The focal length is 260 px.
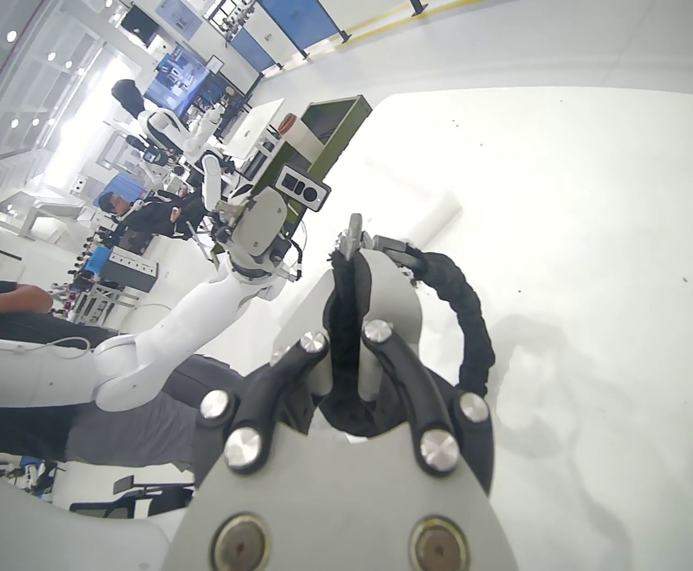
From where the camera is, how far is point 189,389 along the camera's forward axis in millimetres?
933

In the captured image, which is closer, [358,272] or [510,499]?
[358,272]

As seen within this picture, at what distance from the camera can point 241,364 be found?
6.419 feet

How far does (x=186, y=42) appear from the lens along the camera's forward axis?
377.2cm

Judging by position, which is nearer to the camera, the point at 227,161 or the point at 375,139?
the point at 375,139

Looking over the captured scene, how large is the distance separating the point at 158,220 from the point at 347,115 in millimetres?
2524

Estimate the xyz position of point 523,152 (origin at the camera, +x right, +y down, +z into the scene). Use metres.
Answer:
(0.251, -0.175, 0.358)

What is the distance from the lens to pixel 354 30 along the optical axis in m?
2.970

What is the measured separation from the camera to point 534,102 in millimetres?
375

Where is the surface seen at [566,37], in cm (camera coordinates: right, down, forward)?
(120.0, -130.9, 126.7)

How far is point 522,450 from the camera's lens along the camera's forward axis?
9.44 inches

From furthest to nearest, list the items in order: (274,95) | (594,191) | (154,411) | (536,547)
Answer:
(274,95) → (154,411) → (594,191) → (536,547)

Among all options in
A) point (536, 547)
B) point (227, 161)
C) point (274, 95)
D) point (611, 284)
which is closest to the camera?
point (536, 547)

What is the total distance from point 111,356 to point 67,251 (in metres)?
5.903

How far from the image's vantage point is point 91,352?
409mm

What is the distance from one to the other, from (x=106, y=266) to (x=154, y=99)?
270.2 centimetres

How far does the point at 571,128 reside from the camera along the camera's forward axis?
1.072ft

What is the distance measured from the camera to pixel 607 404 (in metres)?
0.214

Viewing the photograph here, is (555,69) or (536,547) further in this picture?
(555,69)

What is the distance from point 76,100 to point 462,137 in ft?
22.173

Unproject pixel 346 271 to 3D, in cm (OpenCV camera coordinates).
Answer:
(0.0, -0.2, 11.9)

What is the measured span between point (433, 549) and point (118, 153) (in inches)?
247.26

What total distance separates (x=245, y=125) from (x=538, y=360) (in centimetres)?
272.6
